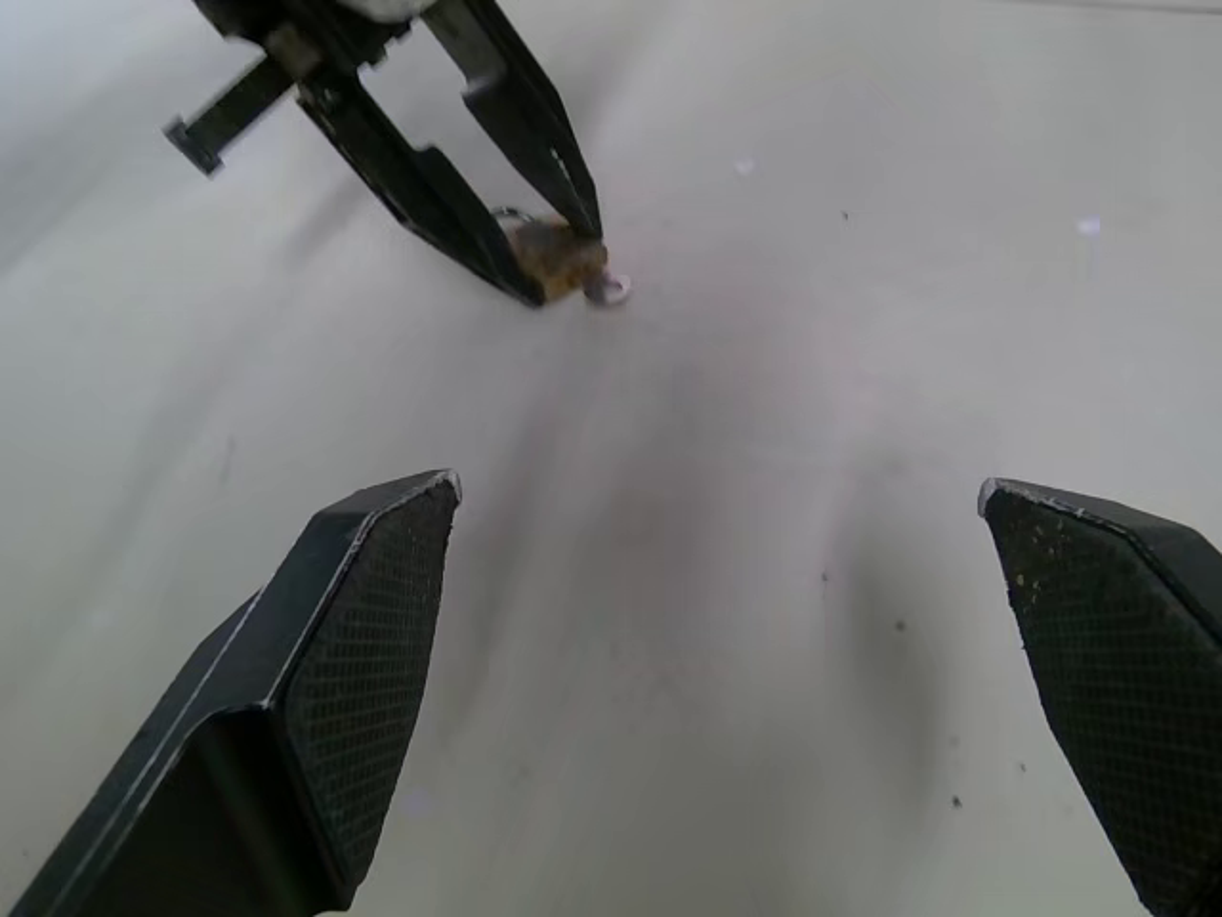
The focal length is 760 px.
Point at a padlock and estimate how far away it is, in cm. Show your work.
Pixel: (554, 256)
Opposite edges: (530, 276), (583, 239)
Size in the image = √((583 - 530)² + (276 - 239)²) = 65 px
Real size ≈ 1.7 cm
Depth = focal length · real size / size in the image = 760 · 1.7 / 65 = 19.9 cm
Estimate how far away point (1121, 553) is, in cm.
7.3
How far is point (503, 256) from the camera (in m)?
0.18
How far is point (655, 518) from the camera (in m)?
0.15
